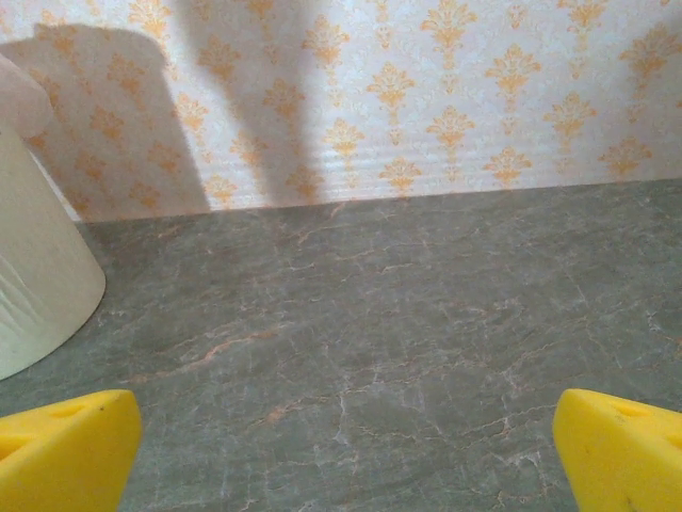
<question>Need depth of pixel (563, 243) from the camera.</question>
<answer>About 0.474 m.</answer>
<question>Does the camera see pixel (217, 411) from a shorter distance than the grey table at (373, 309)?</question>
<answer>yep</answer>
<question>Judging by depth only, is pixel (142, 153) nearer to the viewer than pixel (425, 45)?</question>
<answer>nope</answer>
<question>If I drew a straight line from pixel (55, 73) to the grey table at (373, 309), how long would it be?</question>
<answer>Approximately 0.553 m.</answer>
<question>From the camera, how far is pixel (55, 73)?</question>
<answer>I'd estimate 0.580 m.</answer>
<question>How far does the camera sit from pixel (221, 305)?</question>
<answer>0.499 m or so.</answer>
